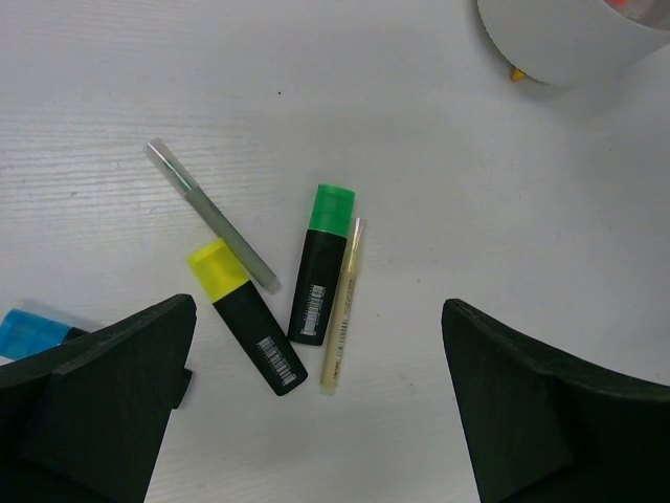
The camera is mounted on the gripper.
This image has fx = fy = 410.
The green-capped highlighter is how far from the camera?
26.4 cm.

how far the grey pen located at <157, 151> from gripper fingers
17.2 cm.

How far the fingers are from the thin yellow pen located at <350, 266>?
12.8 cm.

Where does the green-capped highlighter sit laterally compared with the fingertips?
Right 0.1 cm.

